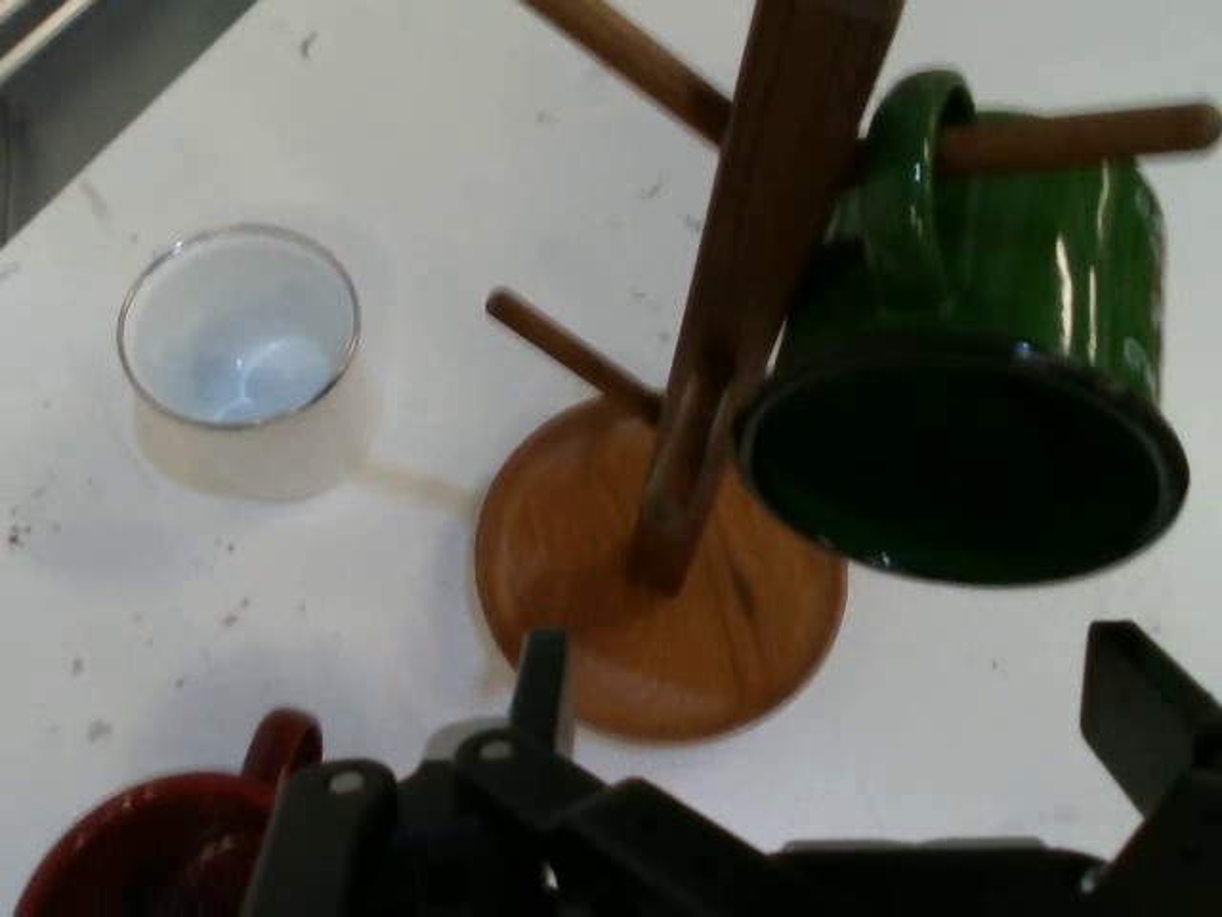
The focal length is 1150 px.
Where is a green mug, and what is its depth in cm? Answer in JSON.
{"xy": [957, 425], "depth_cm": 26.9}
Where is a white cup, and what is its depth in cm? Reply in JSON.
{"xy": [239, 325], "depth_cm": 49.1}
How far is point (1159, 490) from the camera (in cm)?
22.4
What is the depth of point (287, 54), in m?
0.59
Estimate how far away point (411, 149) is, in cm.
57.0
